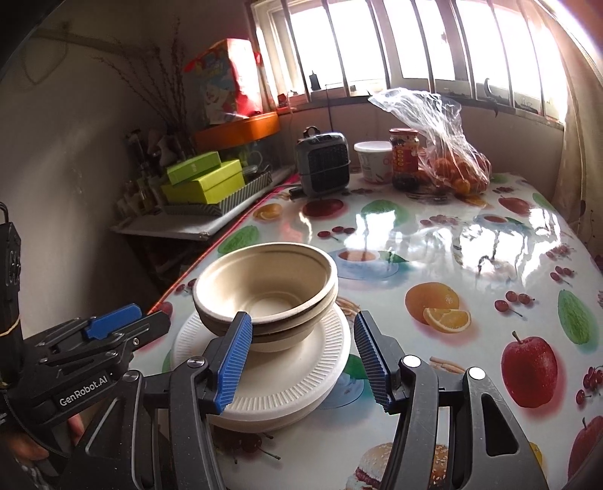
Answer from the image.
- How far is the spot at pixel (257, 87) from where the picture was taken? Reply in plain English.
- From where the picture was taken, the spot at pixel (257, 87) is about 65.5cm away.
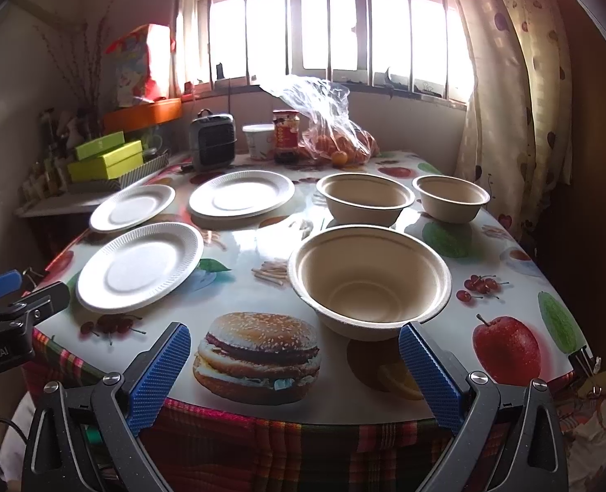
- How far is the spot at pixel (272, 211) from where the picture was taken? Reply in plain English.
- From where the picture was taken, the spot at pixel (272, 211) is about 37.4cm away.
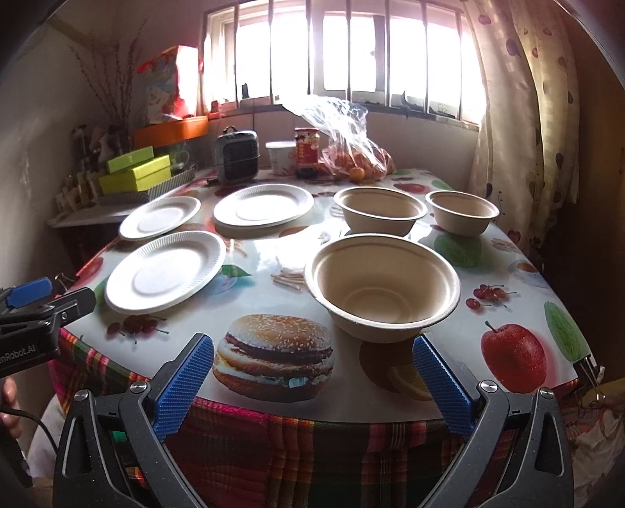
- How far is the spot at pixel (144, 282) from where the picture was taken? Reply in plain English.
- From where the picture was taken, the spot at pixel (144, 282) is about 25.1cm away.
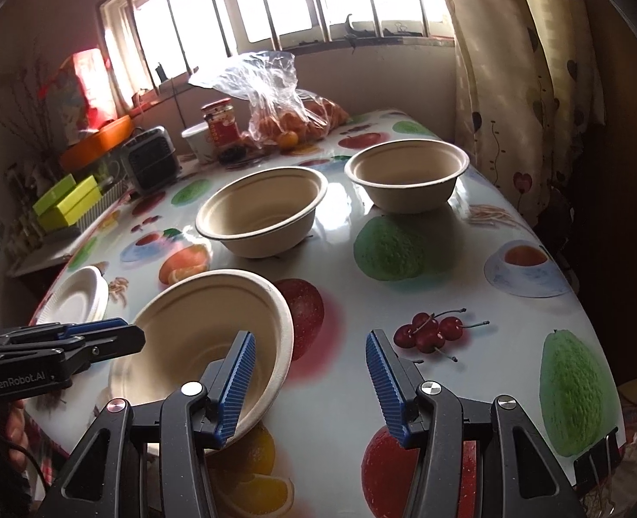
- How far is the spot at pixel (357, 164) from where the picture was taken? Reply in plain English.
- From where the picture was taken, the spot at pixel (357, 164) is about 28.5cm away.
